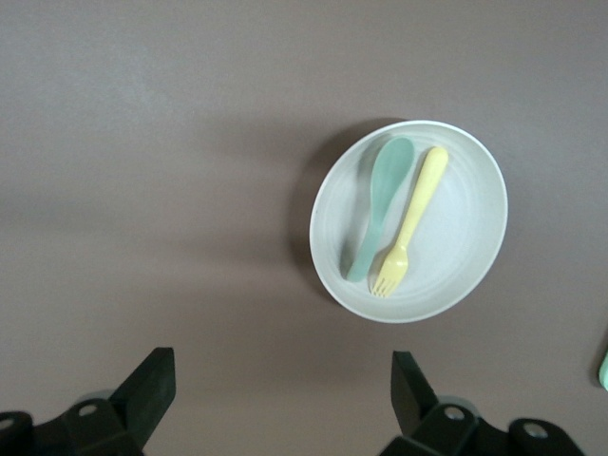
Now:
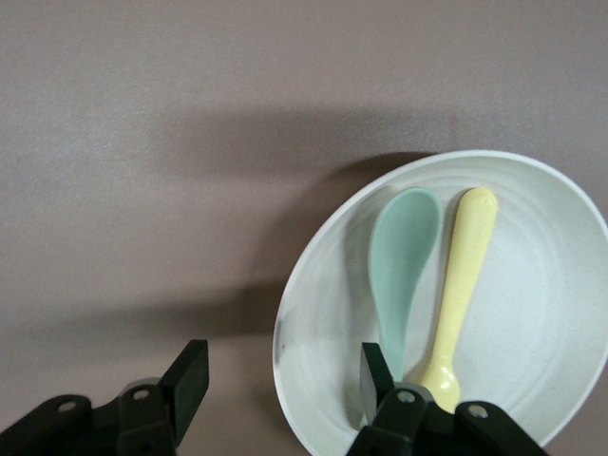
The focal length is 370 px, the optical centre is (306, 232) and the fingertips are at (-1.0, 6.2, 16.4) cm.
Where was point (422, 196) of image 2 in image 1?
[406, 143]
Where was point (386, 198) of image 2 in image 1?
[386, 141]
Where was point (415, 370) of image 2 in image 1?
[384, 250]
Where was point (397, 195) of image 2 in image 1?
[393, 138]
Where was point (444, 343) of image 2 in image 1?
[404, 235]
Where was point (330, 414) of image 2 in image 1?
[332, 264]
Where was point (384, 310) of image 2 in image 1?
[374, 208]
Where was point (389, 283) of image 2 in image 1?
[380, 191]
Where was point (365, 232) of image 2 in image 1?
[372, 158]
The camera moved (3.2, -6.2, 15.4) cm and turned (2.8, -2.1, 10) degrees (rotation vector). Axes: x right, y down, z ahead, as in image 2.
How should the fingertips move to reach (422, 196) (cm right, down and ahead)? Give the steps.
Same point in image 1: (406, 143)
Lens distortion: small
Without the rotation = (406, 143) rotated by (-2.8, 2.1, -10) degrees = (404, 144)
Parallax in y = 144 - 196 = -52 px
Pixels from centre = 144 - 232 = -88 px
Depth = (focal length × move down - pixels from centre × move ahead) / parallax = (370 × (-6.2) - (-88) × 15.4) / (-52) = (-2294 - (-1355.2)) / (-52) = -938.8 / (-52) = 18.1 cm
Right of the camera = (x - centre x) × depth / focal length = (422 - 306) × 18.1 / 370 = 5.7 cm
Down from the camera = (y - centre y) × depth / focal length = (196 - 232) × 18.1 / 370 = -1.8 cm
From the fingertips = (right, down, depth) - fingertips = (5.7, -1.8, 18.1) - (-1.0, 6.2, 16.4) = (6.7, -8.0, 1.7) cm
Between the fingers? no
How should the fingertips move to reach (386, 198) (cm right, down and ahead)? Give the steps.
Same point in image 1: (386, 141)
Lens distortion: small
Without the rotation = (386, 141) rotated by (-2.8, 2.1, -10) degrees = (384, 146)
Parallax in y = 146 - 198 = -52 px
Pixels from centre = 146 - 232 = -86 px
Depth = (focal length × move down - pixels from centre × move ahead) / parallax = (370 × (-6.2) - (-86) × 15.4) / (-52) = (-2294 - (-1324.4)) / (-52) = -969.6 / (-52) = 18.6 cm
Right of the camera = (x - centre x) × depth / focal length = (386 - 306) × 18.6 / 370 = 4.0 cm
Down from the camera = (y - centre y) × depth / focal length = (198 - 232) × 18.6 / 370 = -1.7 cm
From the fingertips = (right, down, depth) - fingertips = (4.0, -1.7, 18.6) - (-1.0, 6.2, 16.4) = (5.0, -7.9, 2.2) cm
Between the fingers? no
